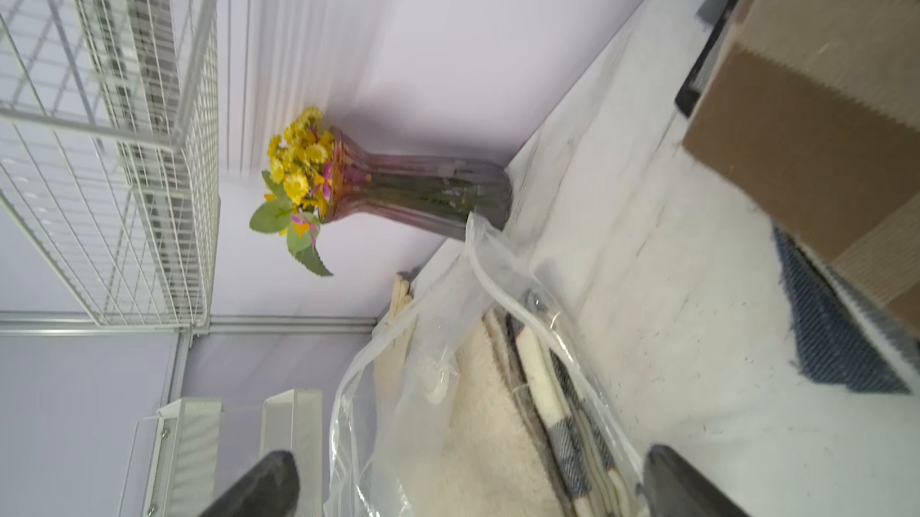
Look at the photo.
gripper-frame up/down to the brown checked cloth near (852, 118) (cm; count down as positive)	-7
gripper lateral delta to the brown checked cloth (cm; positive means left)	-15
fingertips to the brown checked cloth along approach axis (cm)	10
